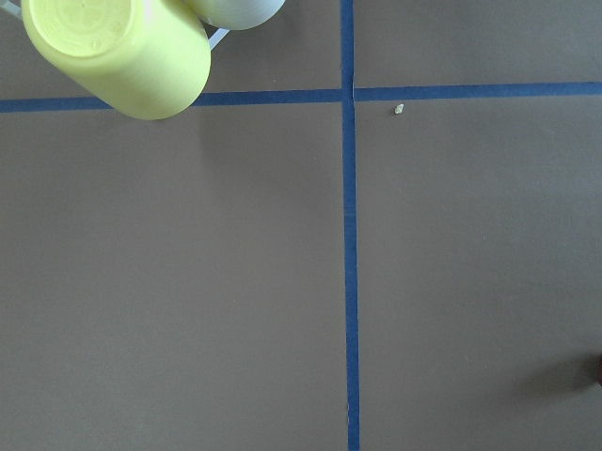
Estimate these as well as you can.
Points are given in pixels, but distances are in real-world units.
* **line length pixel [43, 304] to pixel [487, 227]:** 36.3 centimetres
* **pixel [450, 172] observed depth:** 34.2 centimetres
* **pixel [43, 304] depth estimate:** 35.7 centimetres
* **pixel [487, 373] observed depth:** 35.6 centimetres
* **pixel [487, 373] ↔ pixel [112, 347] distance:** 30.7 centimetres
